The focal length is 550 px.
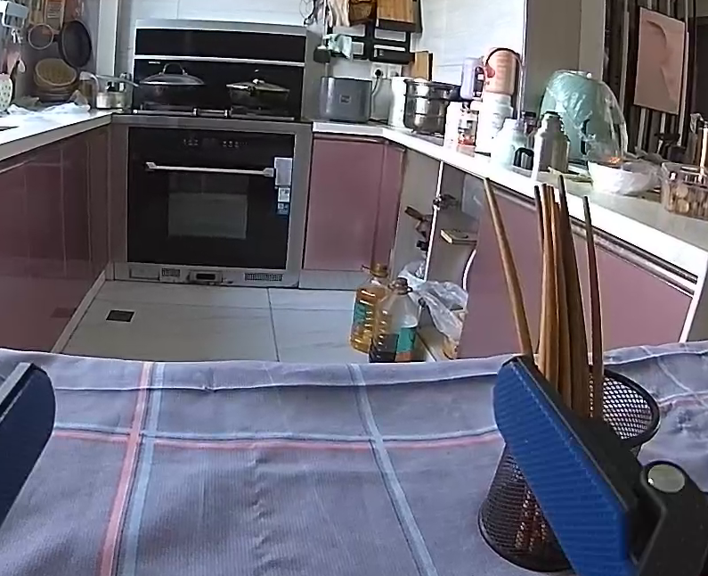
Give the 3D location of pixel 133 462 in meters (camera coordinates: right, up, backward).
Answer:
(-0.139, -0.118, -0.327)

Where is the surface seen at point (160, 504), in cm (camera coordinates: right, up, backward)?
(-11.0, -13.3, -29.7)

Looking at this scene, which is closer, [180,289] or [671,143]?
[180,289]

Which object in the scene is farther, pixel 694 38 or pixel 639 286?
pixel 694 38

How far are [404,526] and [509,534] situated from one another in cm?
6.4

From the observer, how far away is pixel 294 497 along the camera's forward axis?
325 mm

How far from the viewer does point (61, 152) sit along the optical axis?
161.1cm

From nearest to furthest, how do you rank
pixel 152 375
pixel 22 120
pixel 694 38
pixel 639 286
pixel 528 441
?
pixel 528 441 < pixel 152 375 < pixel 639 286 < pixel 22 120 < pixel 694 38

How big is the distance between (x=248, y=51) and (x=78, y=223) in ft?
4.280

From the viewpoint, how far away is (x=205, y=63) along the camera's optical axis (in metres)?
2.482

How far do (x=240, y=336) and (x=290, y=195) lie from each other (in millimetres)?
714

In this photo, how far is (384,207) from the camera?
253.7cm

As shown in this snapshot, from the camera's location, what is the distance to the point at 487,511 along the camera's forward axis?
32.0 centimetres

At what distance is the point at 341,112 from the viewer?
2.518 metres

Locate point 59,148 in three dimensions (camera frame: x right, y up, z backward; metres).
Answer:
(-0.970, 0.445, -1.584)

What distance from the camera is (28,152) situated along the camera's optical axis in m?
1.277

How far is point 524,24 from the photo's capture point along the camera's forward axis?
5.700 feet

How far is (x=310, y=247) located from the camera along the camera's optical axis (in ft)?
8.497

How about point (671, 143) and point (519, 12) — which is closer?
point (519, 12)

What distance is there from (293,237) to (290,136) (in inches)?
18.54

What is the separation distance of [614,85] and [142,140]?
3005 mm

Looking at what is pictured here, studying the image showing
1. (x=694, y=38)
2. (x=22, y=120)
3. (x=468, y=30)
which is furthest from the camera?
(x=694, y=38)

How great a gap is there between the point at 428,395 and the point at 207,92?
2.365 meters
